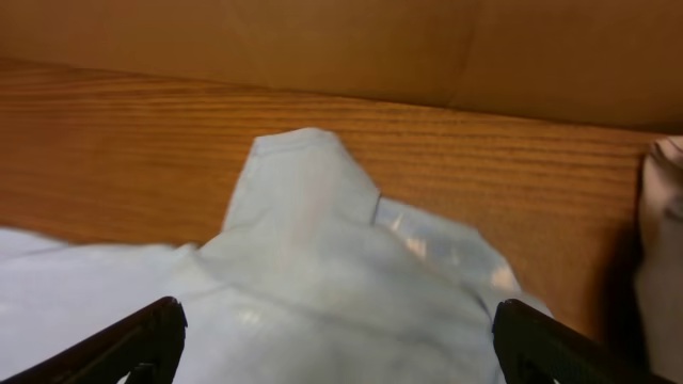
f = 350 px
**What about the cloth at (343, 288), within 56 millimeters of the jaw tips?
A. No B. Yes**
A.

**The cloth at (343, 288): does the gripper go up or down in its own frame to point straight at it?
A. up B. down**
B.

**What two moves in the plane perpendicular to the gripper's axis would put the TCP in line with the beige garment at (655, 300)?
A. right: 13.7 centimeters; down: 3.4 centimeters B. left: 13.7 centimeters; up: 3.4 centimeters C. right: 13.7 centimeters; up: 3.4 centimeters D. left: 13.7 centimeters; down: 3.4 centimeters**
A.

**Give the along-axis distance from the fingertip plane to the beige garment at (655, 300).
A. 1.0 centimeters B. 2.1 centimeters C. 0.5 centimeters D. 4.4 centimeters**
D.

